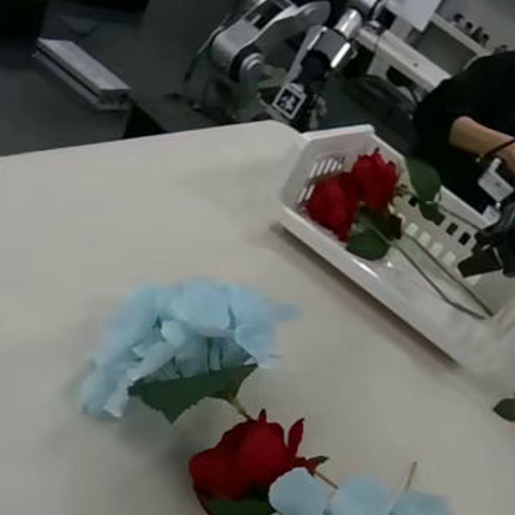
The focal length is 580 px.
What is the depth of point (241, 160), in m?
0.857
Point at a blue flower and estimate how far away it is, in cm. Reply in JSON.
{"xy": [190, 329], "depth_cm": 37.0}
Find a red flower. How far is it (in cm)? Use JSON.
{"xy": [335, 203], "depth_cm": 77.8}
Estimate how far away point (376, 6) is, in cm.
209.2
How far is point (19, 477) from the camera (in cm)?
34.5
